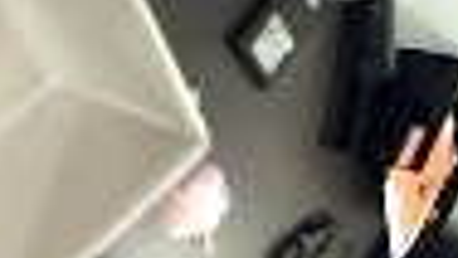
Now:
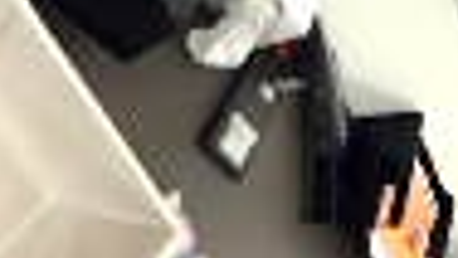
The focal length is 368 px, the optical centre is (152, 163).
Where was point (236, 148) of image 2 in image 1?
[268, 53]
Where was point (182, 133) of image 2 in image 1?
[213, 26]
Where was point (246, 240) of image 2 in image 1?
[258, 154]
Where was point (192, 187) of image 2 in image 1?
[214, 88]
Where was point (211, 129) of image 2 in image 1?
[245, 27]
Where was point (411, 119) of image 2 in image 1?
[454, 64]
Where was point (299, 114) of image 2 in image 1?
[341, 29]
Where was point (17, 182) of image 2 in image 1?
[20, 61]
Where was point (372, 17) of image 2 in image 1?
out of view
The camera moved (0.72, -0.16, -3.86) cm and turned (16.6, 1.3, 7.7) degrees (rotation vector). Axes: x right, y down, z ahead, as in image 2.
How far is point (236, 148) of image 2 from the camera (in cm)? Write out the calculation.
Same point in image 1: (268, 53)
Lens distortion: too large to triangulate
Depth by eye ~ 45.5 cm
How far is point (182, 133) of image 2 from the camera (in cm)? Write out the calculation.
Same point in image 1: (213, 26)
Lens distortion: too large to triangulate
Depth by eye ~ 44.8 cm
